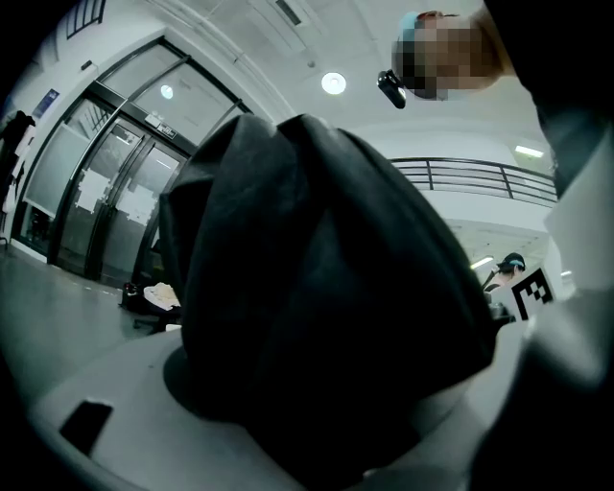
Input: How far away does the point at (381, 121) sit from the point where this was shot?
a: 3.63 m
b: 2.47 m
Output: b
Input: distance from camera to the point at (436, 199)?
a: 1.65 m
b: 3.53 m
Output: a
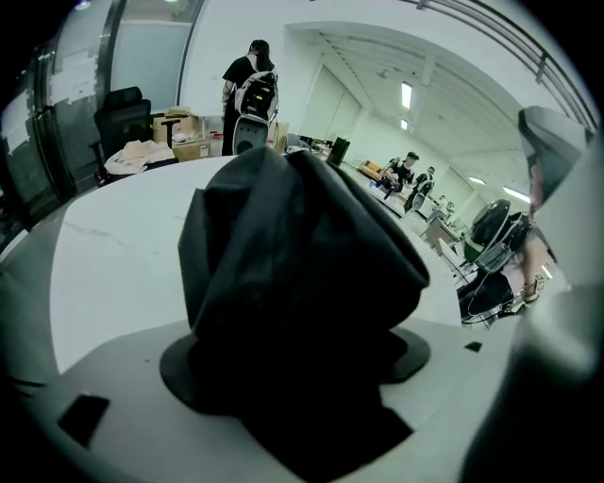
Input: How far away does the point at (291, 136) sit from the point where this was shot?
a: 11.30 m
b: 6.87 m
c: 2.54 m
d: 4.18 m
Output: c
Input: distance from camera to the point at (380, 169)?
a: 2.29 m
b: 1.06 m
c: 4.93 m
Output: c
